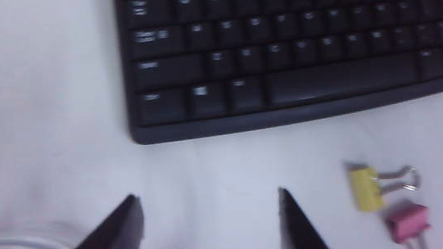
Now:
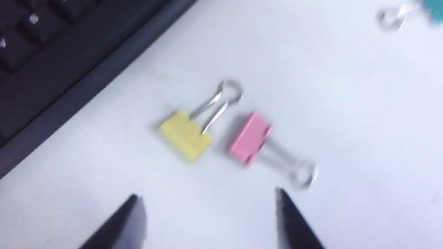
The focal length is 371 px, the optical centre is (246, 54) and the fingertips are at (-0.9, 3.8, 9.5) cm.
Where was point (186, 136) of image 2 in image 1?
[364, 189]
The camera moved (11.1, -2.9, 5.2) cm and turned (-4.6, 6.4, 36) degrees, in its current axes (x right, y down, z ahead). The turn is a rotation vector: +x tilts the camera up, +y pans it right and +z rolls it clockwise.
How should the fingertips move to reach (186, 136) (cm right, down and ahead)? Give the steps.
Same point in image 1: (364, 189)
Lens distortion: small
Without the rotation = (364, 189) rotated by (4.6, -6.4, -36) degrees = (365, 77)
Parallax in x = 365 − 186 = 179 px
Pixels from centre = 365 − 246 = 119 px
Depth = (focal length × move right − pixels from centre × move ahead) / parallax = (371 × 11.1 − 119 × 5.2) / 179 = (4118.1 − 618.8) / 179 = 3499.3 / 179 = 19.5 cm
Right of the camera = (x − centre x) × depth / focal length = (186 − 246) × 19.5 / 371 = -3.2 cm
Down from the camera = (y − centre y) × depth / focal length = (136 − 54) × 19.5 / 371 = 4.3 cm
Offset = (right, down, depth) − fingertips = (-3.2, 4.3, 19.5) − (-0.9, 3.8, 9.5) = (-2.3, 0.5, 10.0) cm
Between the fingers? no
